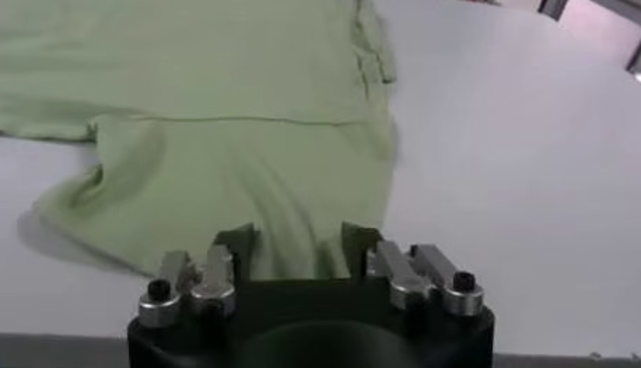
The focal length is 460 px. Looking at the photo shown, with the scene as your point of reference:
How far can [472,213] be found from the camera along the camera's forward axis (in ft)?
1.27

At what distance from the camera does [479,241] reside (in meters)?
0.36

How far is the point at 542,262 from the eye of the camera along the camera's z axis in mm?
359

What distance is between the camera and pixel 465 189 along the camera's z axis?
41.0 cm

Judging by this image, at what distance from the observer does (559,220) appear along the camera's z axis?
1.312ft
